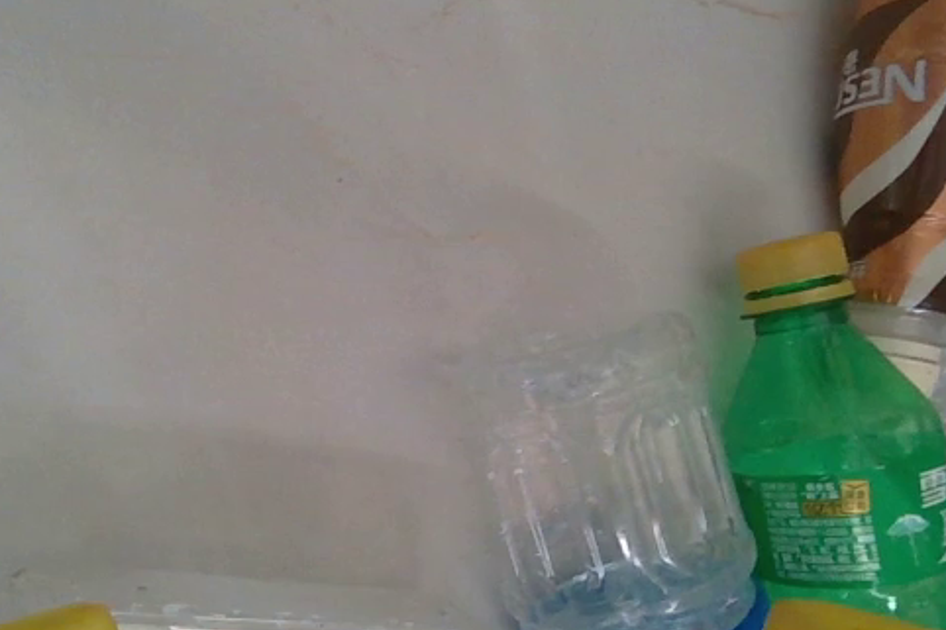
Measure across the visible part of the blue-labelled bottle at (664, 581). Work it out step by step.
Actual span ≈ 5.9 cm
Opposite edges: (512, 619), (754, 559)
Span in the image = √((754 − 512)² + (619 − 559)²) = 249 px
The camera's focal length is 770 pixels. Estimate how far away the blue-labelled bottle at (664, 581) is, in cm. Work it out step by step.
Depth = focal length × actual span / span in the image = 770 × 5.9 / 249 = 18.2 cm
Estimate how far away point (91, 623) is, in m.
0.09
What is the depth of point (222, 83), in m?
0.20
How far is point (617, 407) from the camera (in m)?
0.17
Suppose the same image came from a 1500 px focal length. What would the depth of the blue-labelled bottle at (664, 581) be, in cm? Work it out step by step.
Depth = focal length × actual span / span in the image = 1500 × 5.9 / 249 = 35.5 cm
